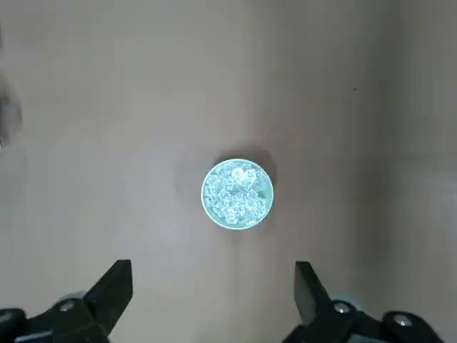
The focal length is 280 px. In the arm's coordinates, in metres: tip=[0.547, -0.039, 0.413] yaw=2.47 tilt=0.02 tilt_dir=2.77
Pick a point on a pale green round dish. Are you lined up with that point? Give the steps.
Pale green round dish: at (237, 189)
Going straight down, the gripper lands at: (224, 178)
Error right in the picture ≈ 0.025 m
Error up in the picture ≈ -0.020 m
Picture right, in the arm's axes = (cos(yaw), sin(yaw)) = (cos(2.47), sin(2.47)) = (-0.783, 0.622)
Picture up, in the arm's axes = (-sin(yaw), cos(yaw)) = (-0.622, -0.783)
Move = error right · picture right + error up · picture up = 0.025 · (-0.783, 0.622) + (-0.020) · (-0.622, -0.783) = (-0.007, 0.031) m
Target = tip + move = (0.547, -0.039) + (-0.007, 0.031) = (0.540, -0.008) m
Length of the move = √((-0.007)² + 0.031²) = 0.032 m
Lined up (within 0.02 m)? 0.032 ≥ 0.02, so no
